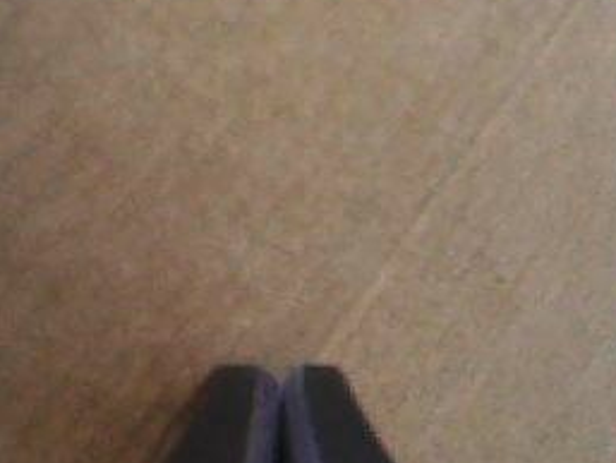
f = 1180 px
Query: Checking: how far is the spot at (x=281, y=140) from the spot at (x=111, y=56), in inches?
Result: Around 0.9 in, point to point.
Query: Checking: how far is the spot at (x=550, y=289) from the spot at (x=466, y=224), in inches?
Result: Around 1.2 in, point to point.
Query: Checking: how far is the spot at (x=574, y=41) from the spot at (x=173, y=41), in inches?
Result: Around 2.5 in, point to point.
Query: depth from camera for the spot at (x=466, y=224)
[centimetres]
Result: Estimated at 14.5 cm.
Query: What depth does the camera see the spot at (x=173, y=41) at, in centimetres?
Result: Roughly 9.8 cm.
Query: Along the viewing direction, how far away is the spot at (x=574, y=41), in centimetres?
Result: Looks like 14.4 cm.
